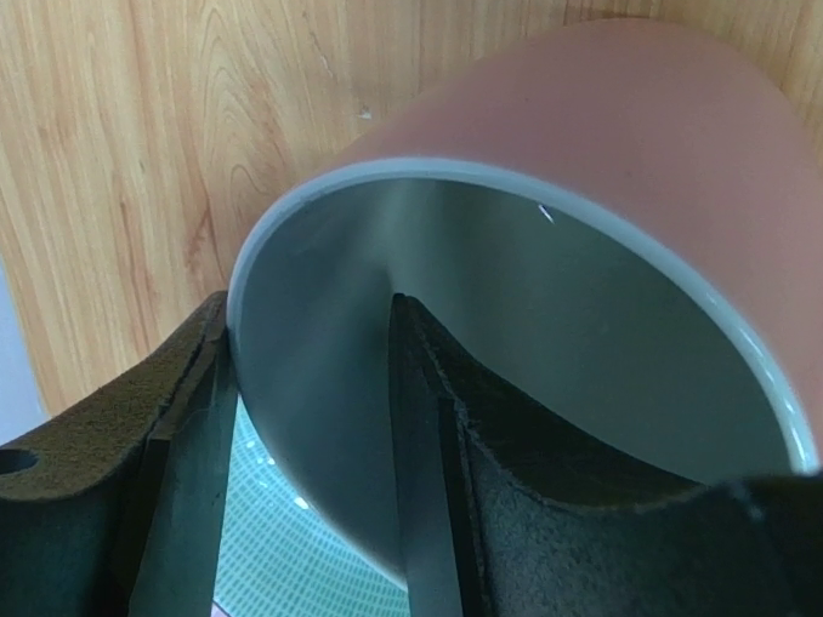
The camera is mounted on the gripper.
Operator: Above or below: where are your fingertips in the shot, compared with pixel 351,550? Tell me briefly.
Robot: In the shot, the fingertips are above pixel 351,550.
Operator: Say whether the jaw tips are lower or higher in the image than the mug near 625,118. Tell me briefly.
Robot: The jaw tips are lower in the image.
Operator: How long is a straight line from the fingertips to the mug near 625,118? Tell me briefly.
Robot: My estimate: 7 centimetres.
